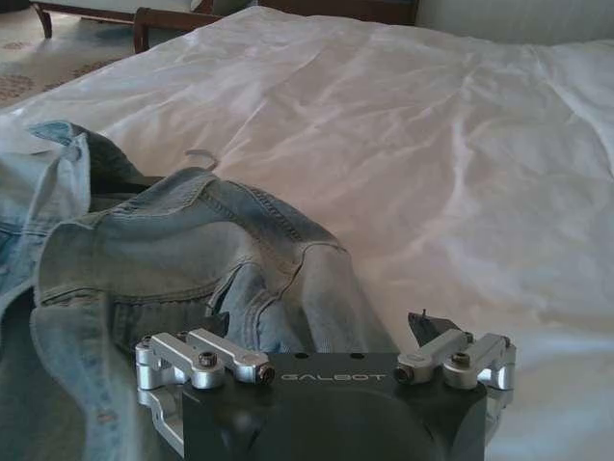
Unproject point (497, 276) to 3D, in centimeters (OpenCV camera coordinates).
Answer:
(20.7, 5.0, 40.7)

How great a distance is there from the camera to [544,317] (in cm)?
36.9

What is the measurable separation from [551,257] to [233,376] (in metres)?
0.432

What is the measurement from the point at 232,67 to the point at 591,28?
2.751 metres

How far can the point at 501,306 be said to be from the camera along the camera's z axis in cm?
37.8

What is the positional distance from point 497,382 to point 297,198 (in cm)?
38.2

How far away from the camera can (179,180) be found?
43.2 centimetres

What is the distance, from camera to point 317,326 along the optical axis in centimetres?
28.6

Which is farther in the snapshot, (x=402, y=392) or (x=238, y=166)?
(x=238, y=166)

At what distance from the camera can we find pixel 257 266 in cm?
31.7

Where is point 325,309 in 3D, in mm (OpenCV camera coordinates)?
(14, 62, 298)

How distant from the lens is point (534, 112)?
29.06 inches

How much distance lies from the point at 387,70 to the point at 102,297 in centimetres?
83.3

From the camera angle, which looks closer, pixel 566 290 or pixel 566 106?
pixel 566 290

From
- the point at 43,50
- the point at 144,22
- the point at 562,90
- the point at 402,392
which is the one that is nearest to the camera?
the point at 402,392

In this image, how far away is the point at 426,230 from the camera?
46.0 centimetres

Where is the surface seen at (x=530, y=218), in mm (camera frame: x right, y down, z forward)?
(282, -15, 473)

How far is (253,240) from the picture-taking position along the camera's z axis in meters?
0.376

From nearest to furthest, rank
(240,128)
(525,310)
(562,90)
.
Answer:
(525,310), (240,128), (562,90)

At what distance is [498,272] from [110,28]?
385.4 centimetres

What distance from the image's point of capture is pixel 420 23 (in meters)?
2.701

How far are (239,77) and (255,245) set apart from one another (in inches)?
22.87

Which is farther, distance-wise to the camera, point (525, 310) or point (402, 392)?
point (525, 310)
